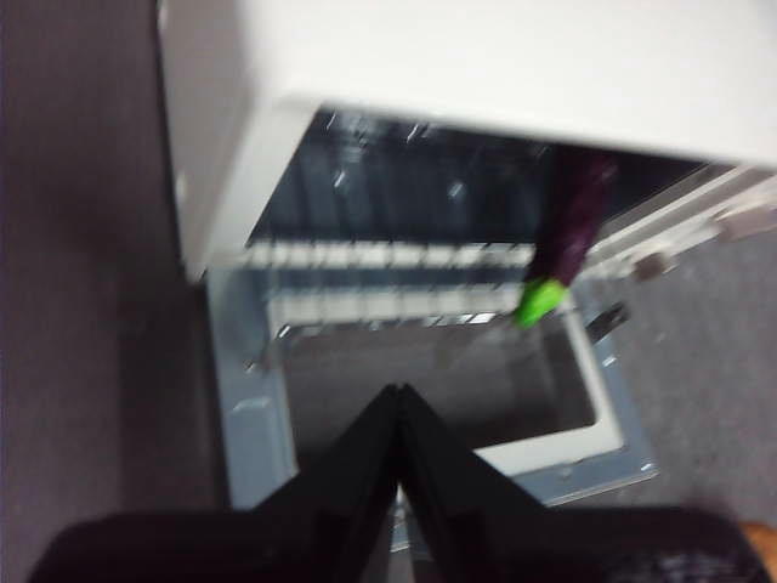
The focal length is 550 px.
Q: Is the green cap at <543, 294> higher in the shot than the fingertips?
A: Yes.
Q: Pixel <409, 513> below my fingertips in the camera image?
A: Yes.
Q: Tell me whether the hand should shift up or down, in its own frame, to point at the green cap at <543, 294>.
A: For pointing at the green cap at <543, 294>, the required vertical shift in the gripper's frame is down.
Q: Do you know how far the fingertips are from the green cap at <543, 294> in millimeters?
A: The distance from the fingertips to the green cap at <543, 294> is 220 mm.
